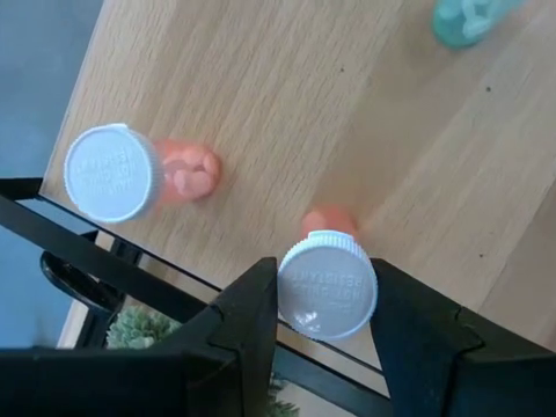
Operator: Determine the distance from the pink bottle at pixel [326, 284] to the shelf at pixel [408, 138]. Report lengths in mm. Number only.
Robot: 79
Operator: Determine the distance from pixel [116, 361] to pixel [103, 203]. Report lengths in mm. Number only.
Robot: 75
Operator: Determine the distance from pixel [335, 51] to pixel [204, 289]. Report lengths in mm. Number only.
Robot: 114
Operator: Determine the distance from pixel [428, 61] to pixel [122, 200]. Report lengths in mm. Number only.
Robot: 117
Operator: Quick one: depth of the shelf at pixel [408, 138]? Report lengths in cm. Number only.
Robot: 14.3
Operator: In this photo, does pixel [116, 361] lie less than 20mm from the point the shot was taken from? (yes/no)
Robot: no
